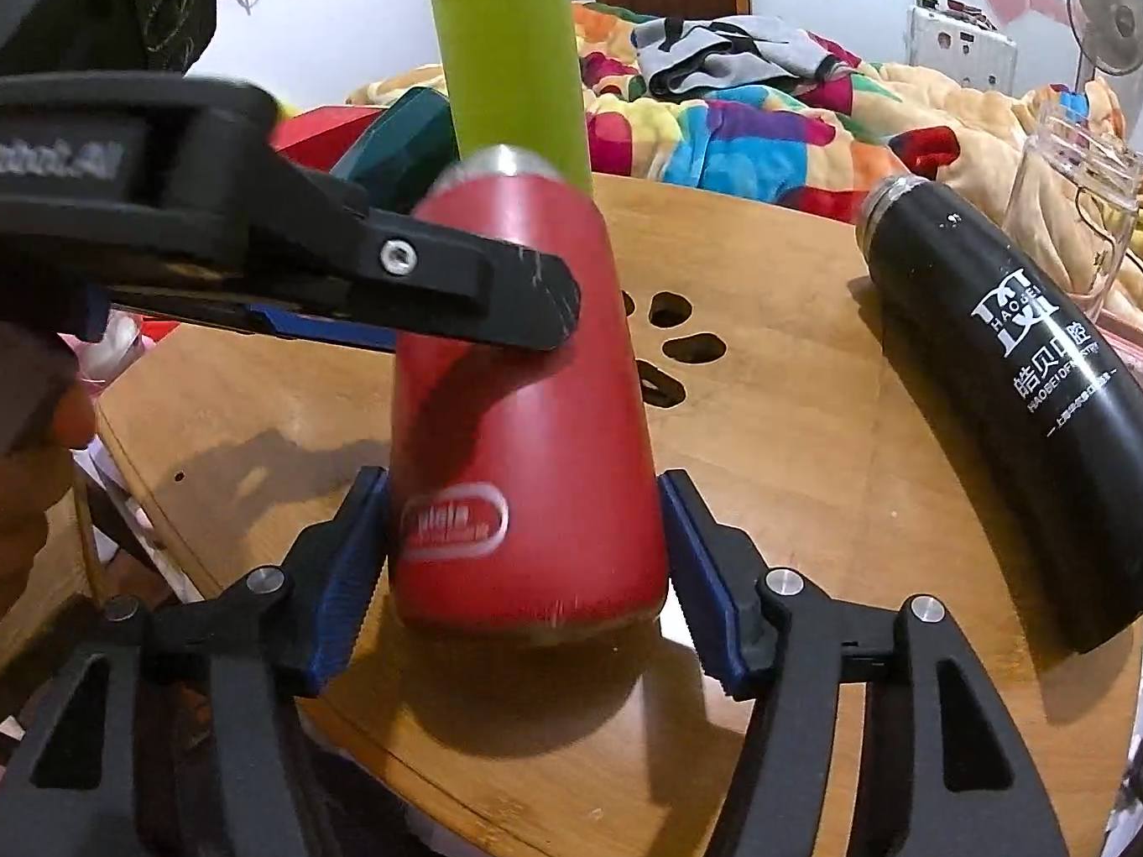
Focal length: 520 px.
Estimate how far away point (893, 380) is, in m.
0.17
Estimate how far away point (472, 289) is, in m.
0.09
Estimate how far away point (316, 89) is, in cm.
134.8
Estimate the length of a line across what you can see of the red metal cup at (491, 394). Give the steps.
True size ≈ 5.3 cm
Edge pixels: (394, 394), (639, 394)
Size in pixels = 639 − 394 = 245 px
